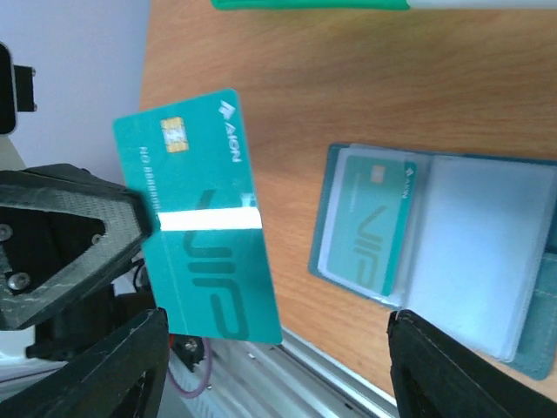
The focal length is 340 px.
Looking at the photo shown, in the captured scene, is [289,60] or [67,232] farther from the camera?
[289,60]

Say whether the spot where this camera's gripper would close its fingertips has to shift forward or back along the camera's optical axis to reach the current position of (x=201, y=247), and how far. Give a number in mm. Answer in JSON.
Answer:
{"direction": "forward", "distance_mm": 23}

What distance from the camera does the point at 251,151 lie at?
0.35m

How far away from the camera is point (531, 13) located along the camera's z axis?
0.17 metres

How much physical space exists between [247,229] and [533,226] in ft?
0.43

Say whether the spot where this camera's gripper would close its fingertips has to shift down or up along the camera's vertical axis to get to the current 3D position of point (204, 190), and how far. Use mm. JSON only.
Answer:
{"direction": "up", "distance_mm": 39}

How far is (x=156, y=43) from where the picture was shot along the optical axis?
0.57 metres

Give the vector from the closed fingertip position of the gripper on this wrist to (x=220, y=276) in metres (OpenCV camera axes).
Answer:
(-0.020, -0.010, 0.023)

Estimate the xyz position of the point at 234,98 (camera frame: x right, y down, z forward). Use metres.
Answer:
(-0.012, -0.031, 0.098)

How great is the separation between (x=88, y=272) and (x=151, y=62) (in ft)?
1.79

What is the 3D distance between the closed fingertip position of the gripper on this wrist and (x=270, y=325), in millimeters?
20

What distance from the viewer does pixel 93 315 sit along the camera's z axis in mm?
370

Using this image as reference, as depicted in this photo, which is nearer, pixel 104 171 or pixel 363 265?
pixel 363 265

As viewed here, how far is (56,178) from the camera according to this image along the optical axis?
0.430ft

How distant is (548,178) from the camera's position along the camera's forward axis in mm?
150

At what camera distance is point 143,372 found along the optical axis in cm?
8.3

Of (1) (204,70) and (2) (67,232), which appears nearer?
(2) (67,232)

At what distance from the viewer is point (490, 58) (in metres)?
0.18

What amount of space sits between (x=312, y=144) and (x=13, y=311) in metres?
0.22

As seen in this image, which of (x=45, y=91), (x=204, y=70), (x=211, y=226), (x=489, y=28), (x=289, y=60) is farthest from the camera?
(x=45, y=91)

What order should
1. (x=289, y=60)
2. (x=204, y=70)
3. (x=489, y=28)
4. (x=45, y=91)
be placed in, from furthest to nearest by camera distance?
(x=45, y=91), (x=204, y=70), (x=289, y=60), (x=489, y=28)

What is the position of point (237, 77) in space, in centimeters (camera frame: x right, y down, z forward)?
(-4.3, -14.1, 37.5)

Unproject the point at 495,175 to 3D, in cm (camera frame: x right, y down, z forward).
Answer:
(10.9, -1.5, 16.8)

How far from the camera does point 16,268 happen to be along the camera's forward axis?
137mm

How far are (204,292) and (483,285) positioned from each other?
13.6cm

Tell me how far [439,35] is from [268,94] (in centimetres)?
16.4

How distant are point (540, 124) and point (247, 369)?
307mm
